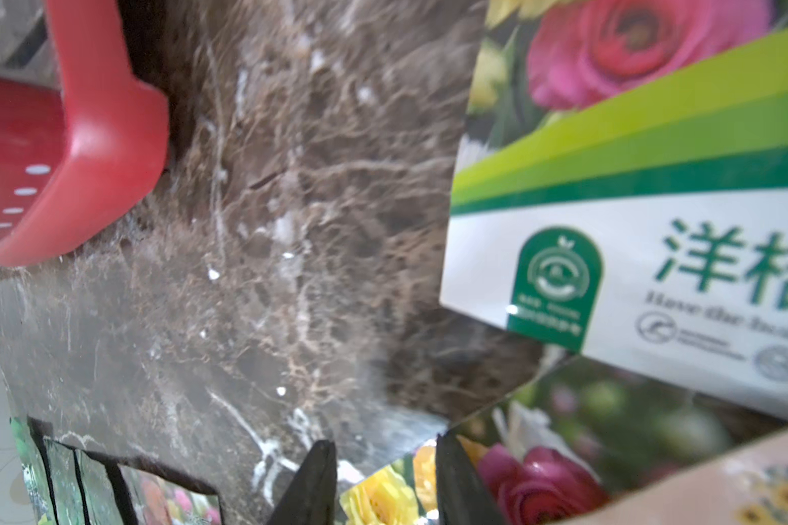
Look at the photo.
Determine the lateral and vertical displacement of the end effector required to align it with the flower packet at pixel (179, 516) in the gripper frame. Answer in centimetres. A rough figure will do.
12 centimetres to the left and 12 centimetres down
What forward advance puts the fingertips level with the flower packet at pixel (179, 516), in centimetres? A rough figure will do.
5 centimetres
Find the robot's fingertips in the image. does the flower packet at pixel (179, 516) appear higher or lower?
lower
